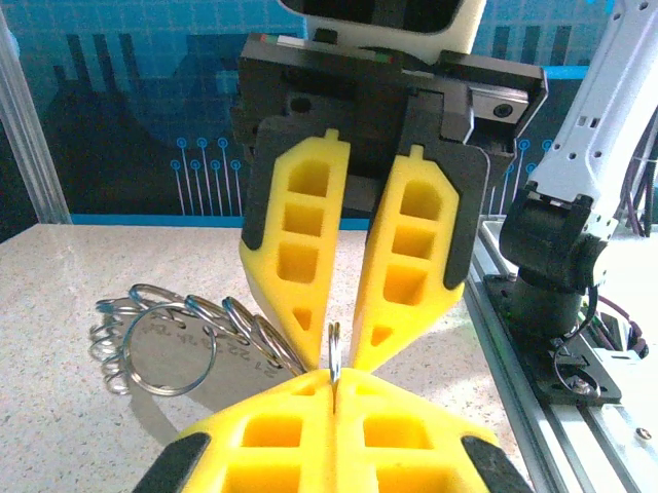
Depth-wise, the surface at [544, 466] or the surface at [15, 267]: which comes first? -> the surface at [544, 466]
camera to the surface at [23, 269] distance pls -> 56.0 cm
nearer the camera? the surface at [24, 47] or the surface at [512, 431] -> the surface at [512, 431]
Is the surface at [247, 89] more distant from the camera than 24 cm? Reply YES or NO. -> NO
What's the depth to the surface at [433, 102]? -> 11.5 cm
